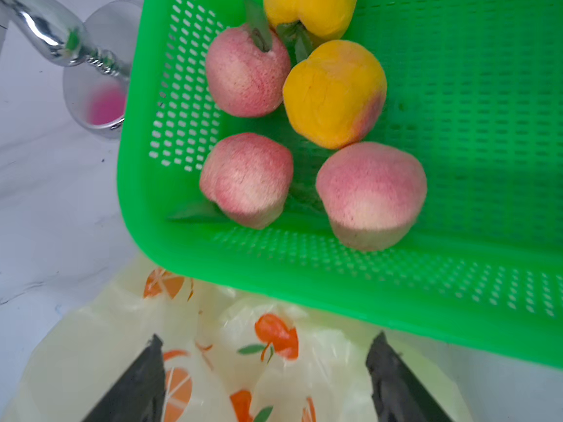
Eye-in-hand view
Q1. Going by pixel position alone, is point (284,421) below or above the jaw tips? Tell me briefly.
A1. In the photo, point (284,421) is below the jaw tips.

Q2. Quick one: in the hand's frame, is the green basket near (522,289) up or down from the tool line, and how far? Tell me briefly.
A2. The gripper should go 4.1 cm down.

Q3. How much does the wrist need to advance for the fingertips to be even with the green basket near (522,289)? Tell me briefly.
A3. Roughly 6.9 cm.

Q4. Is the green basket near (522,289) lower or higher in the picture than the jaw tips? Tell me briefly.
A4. The green basket near (522,289) is higher in the picture.

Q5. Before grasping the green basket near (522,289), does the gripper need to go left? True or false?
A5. False

